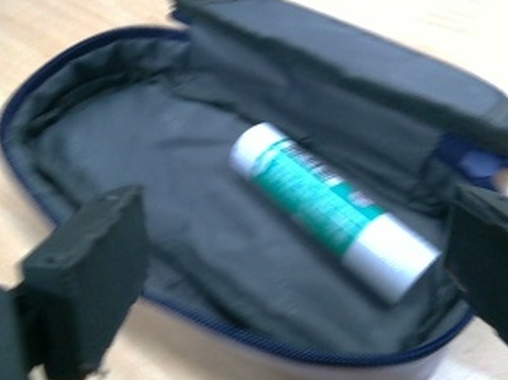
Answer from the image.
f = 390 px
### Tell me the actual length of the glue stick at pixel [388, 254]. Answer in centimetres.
About 9.8 cm.

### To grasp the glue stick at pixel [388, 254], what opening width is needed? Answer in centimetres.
About 2.6 cm.

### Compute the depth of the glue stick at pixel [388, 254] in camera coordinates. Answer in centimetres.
About 14.6 cm.

